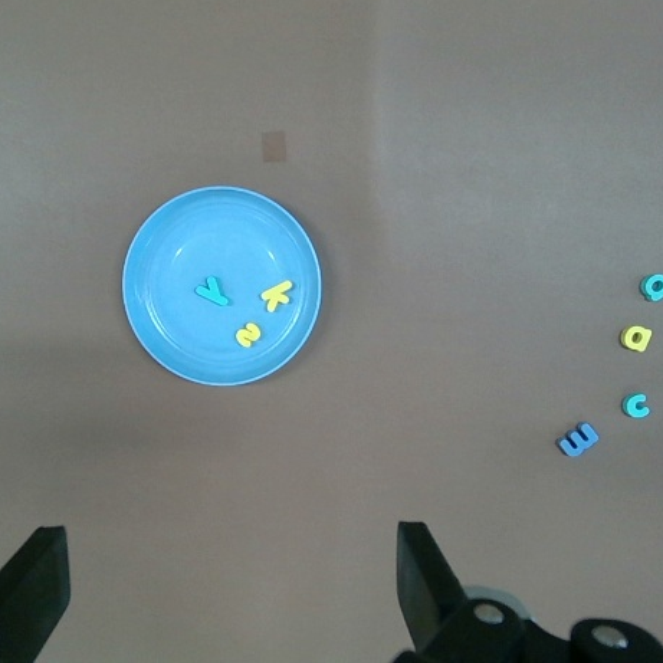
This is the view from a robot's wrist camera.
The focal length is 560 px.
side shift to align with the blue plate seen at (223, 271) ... 1.5 inches left
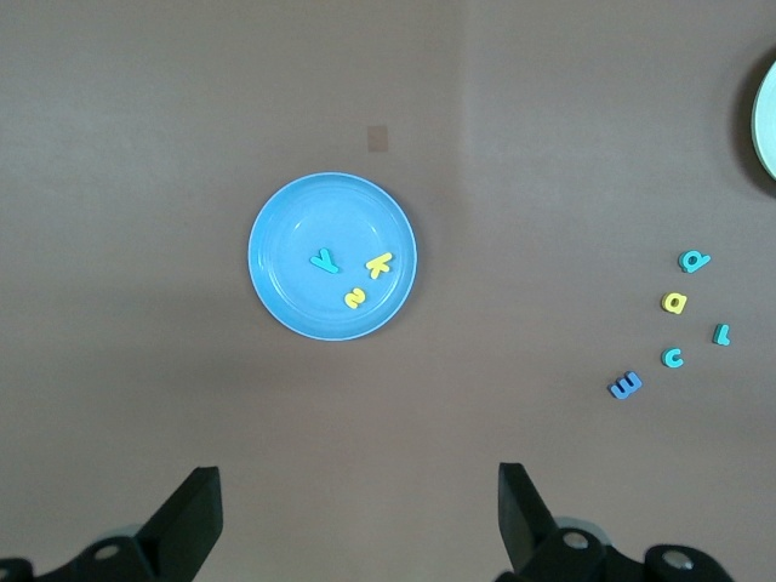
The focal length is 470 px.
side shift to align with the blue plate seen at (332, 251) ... 2.4 inches left
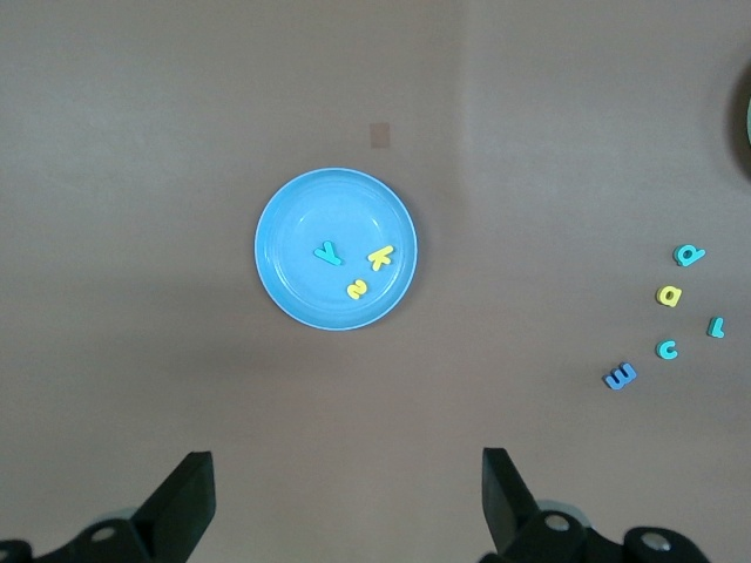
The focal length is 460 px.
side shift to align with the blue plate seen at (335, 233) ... 1.8 inches left
